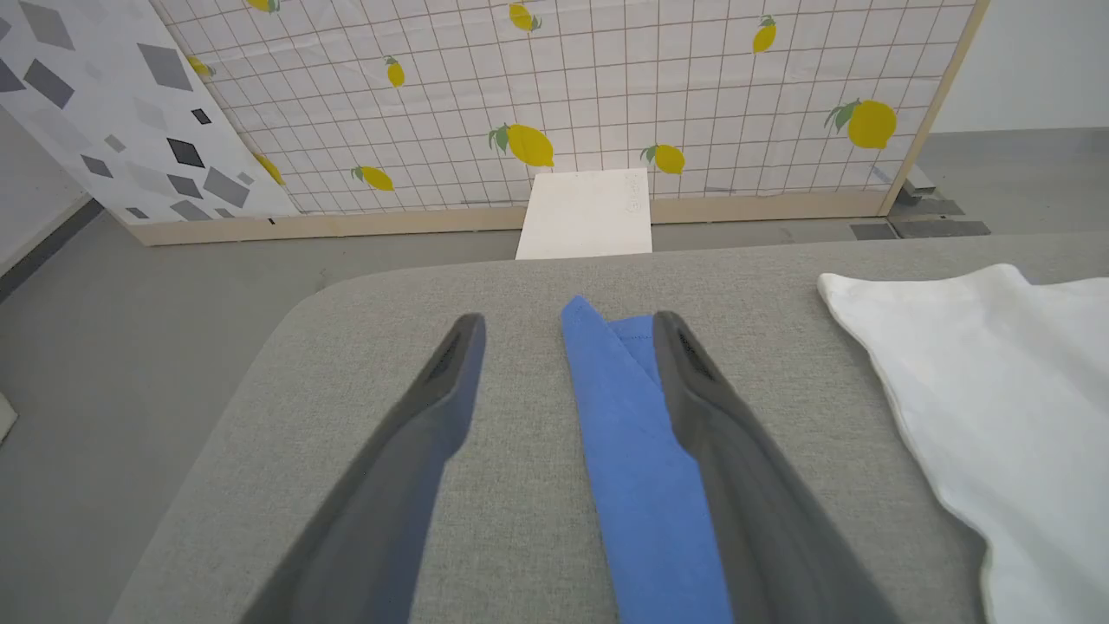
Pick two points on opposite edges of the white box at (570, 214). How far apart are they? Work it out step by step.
Physical size ≈ 22.1 cm
Edge pixels: (525, 217), (650, 210)
Size in the image = sqrt((650 - 525)^2 + (217 - 210)^2) = 125 px
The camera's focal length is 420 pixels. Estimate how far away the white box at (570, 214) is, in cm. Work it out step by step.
Distance from the camera = focal length * physical size / size in the image = 420 * 22.1 / 125 = 74.3 cm
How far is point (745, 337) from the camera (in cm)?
27.7
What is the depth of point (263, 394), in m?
0.325
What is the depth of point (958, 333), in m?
0.253
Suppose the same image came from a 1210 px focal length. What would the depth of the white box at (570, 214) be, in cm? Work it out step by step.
Distance from the camera = focal length * physical size / size in the image = 1210 * 22.1 / 125 = 213.9 cm
